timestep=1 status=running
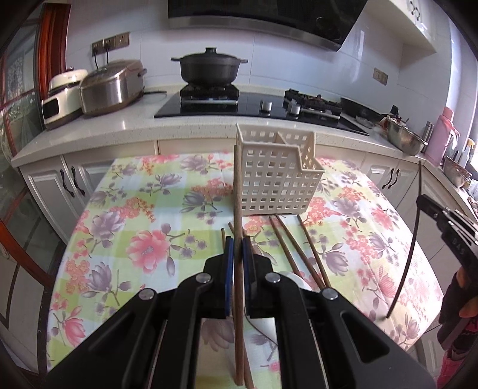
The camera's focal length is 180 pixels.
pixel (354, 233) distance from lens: 32 centimeters.
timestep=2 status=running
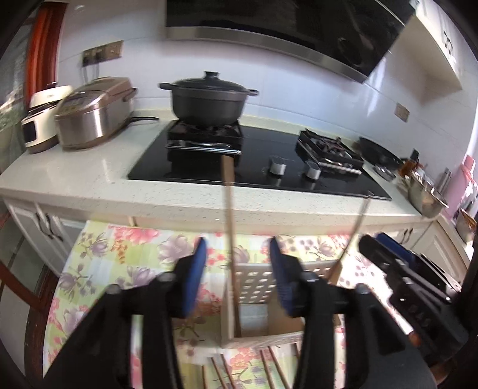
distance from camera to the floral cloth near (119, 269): 28 centimeters.
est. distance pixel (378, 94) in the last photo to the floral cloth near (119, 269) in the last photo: 133 centimeters.
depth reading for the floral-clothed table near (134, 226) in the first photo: 29 centimeters.
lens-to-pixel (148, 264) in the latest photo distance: 31 centimeters.
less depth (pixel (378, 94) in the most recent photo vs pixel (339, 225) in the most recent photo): Pixel (339, 225) in the most recent photo.
